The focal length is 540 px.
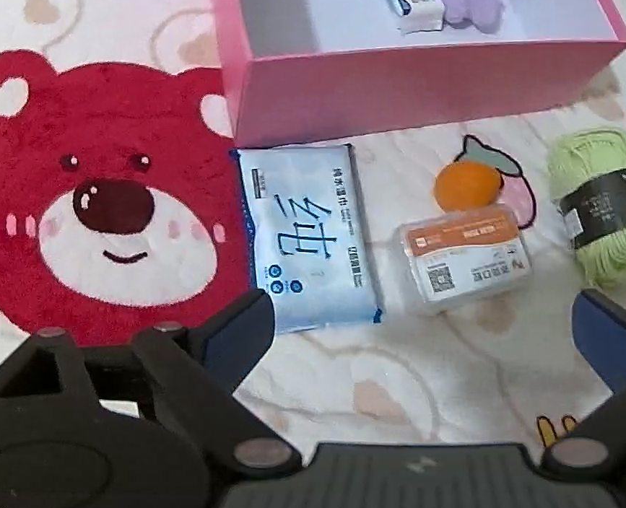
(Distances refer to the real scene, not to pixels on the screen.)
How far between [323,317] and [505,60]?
19.8 centimetres

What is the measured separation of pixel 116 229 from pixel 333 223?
139 mm

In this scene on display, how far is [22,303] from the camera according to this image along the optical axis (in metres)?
0.29

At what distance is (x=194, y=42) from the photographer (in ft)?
1.22

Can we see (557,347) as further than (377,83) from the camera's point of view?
Yes

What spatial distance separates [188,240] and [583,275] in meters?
0.29

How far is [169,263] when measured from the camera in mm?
325

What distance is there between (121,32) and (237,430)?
367 mm

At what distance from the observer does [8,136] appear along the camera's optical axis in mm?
322

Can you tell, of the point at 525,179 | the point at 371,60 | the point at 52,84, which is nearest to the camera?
the point at 371,60

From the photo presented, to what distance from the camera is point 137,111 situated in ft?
1.14

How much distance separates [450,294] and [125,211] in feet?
0.69

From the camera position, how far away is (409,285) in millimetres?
350

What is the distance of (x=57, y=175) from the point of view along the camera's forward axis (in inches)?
12.69

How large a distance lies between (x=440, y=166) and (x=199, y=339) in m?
0.31

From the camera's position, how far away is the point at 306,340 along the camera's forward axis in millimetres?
327

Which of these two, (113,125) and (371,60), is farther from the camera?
(113,125)

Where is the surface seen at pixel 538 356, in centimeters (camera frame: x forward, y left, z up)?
(34.6, -15.2, -7.5)

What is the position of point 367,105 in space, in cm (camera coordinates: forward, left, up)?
(33.2, -3.4, 9.4)

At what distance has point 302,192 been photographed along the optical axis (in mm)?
345

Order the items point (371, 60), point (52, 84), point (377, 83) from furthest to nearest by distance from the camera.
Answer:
point (52, 84) → point (377, 83) → point (371, 60)

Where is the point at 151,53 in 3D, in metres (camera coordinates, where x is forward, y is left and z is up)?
(0.361, 0.122, 0.140)

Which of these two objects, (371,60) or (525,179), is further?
(525,179)
